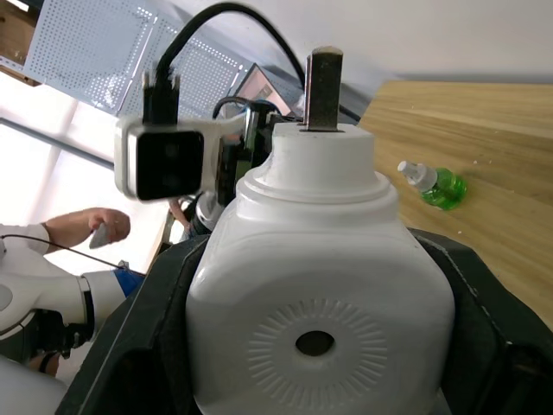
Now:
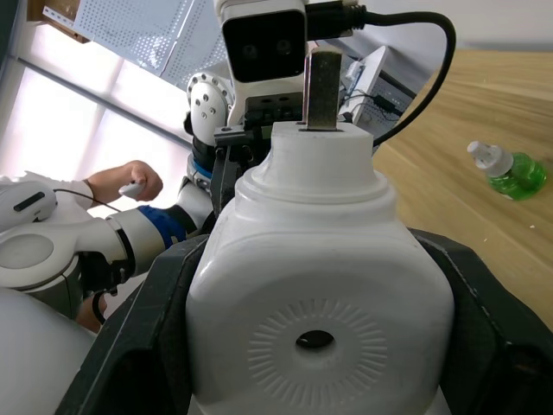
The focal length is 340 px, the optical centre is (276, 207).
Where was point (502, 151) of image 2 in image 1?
[427, 168]
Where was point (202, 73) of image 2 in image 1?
moved
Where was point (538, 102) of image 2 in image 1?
[455, 124]
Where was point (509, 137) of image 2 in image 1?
[436, 155]
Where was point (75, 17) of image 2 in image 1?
[25, 62]
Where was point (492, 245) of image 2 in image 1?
hidden
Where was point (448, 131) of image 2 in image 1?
[387, 153]
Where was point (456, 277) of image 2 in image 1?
on the gripper
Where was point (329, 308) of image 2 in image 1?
on the gripper
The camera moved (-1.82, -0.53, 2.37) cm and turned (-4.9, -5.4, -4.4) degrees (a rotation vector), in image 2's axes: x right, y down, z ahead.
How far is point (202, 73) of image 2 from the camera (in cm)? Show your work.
Same point in image 1: it moved, so can't triangulate
Estimated depth ≈ 28.5 cm
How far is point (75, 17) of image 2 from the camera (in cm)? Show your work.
Same point in image 1: (25, 62)
Lens distortion: small
Without the rotation = (25, 62) rotated by (4.9, 5.4, 4.4) degrees = (75, 19)
Parallax in y = 19 − 17 = 2 px, too small to triangulate
Estimated depth ≈ 129.4 cm
